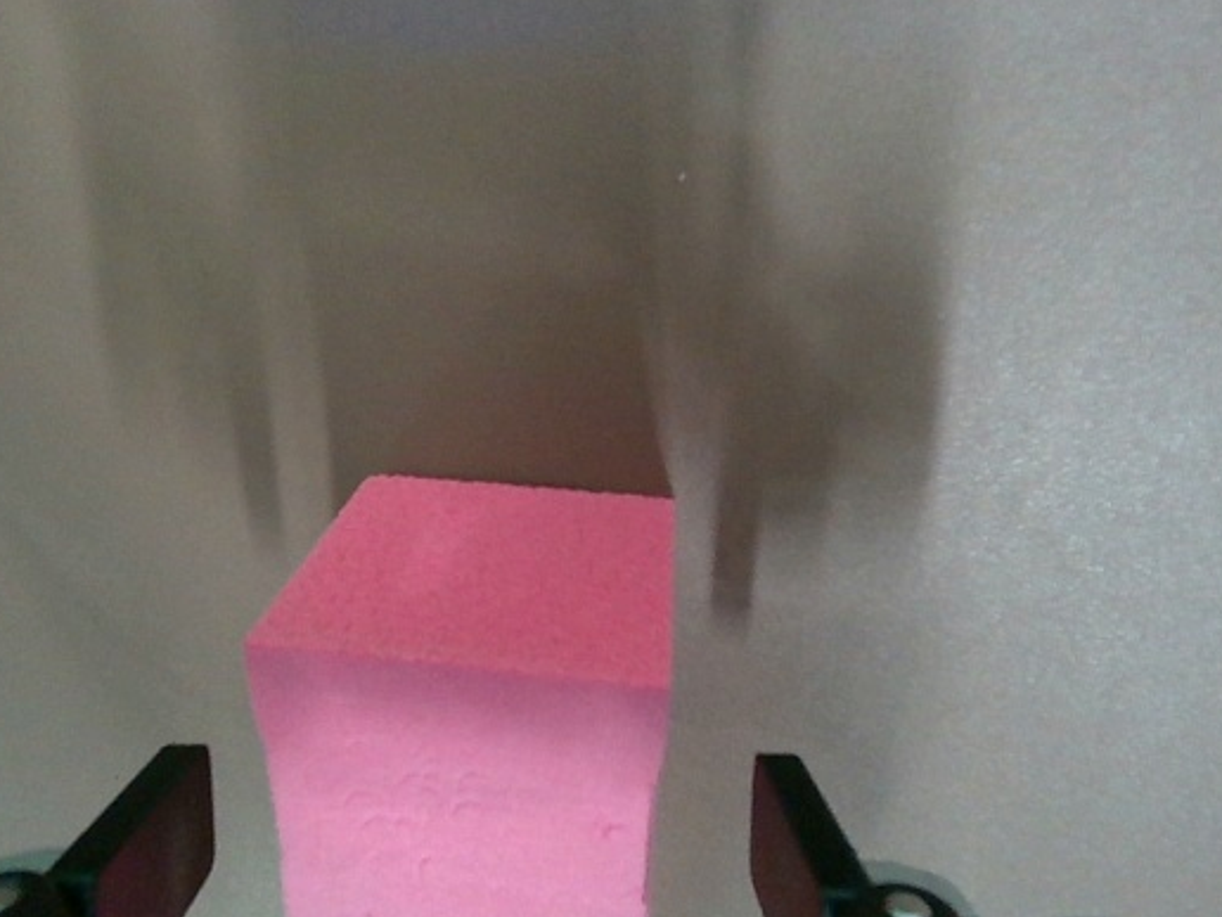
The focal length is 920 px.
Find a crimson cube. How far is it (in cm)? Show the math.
Pixel: (467, 714)
Edge pixels: (253, 713), (664, 748)
Size in pixels = √((664 − 253)² + (748 − 713)²) = 412 px
Actual size ≈ 5.8 cm
Distance = focal length × actual size ÷ size in pixels = 920 × 5.8 ÷ 412 = 13.0 cm
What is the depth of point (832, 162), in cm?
14.2
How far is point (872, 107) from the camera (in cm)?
13.7
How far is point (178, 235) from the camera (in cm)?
18.2
